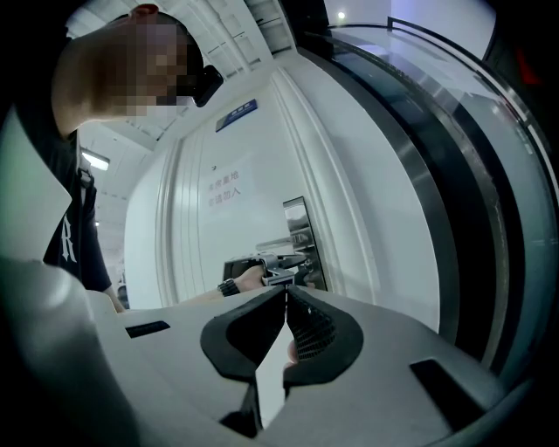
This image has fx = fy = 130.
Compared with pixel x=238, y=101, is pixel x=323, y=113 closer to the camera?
yes
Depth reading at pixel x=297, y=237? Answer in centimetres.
38.3 cm
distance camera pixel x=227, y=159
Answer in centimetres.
57.1 cm
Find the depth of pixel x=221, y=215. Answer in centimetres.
51.3 cm
